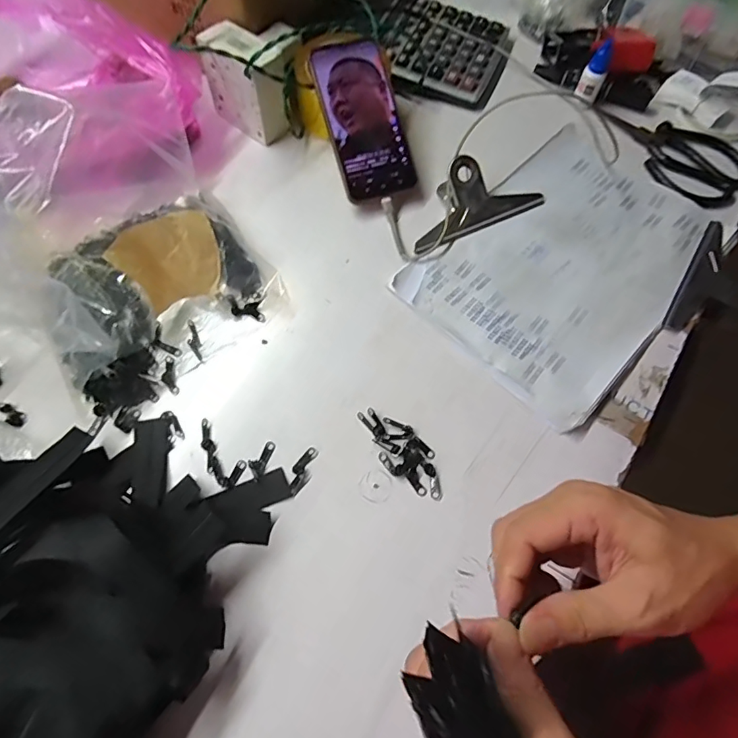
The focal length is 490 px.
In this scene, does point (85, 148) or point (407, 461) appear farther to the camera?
point (85, 148)

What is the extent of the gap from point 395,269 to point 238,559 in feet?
0.955

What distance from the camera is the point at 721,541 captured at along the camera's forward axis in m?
0.246

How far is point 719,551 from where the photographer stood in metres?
0.241

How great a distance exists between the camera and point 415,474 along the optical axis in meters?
0.392

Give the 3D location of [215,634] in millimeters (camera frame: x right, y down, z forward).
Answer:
(-99, 172, 316)

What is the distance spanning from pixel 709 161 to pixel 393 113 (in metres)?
0.355

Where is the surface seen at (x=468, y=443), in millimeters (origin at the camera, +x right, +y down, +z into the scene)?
(82, 62, 405)

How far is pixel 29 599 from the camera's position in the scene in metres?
0.300

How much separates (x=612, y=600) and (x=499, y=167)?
0.523 m

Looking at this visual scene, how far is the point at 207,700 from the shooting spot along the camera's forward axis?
32.1 centimetres

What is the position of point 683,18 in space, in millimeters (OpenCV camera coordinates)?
(363, -405, 566)

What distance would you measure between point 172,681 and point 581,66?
70.1 cm

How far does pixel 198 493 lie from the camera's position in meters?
0.378

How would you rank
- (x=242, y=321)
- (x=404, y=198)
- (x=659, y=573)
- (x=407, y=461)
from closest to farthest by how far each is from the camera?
(x=659, y=573) → (x=407, y=461) → (x=242, y=321) → (x=404, y=198)

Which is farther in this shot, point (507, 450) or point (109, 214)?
point (109, 214)

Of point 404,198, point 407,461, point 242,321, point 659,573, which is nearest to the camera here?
point 659,573

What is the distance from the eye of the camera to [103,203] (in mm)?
488

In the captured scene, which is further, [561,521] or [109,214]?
[109,214]

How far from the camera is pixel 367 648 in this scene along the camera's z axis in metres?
0.344

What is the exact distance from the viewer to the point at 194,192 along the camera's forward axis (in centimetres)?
50.2

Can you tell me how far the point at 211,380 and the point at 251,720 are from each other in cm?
25.4

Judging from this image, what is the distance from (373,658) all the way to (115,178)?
49.1 centimetres
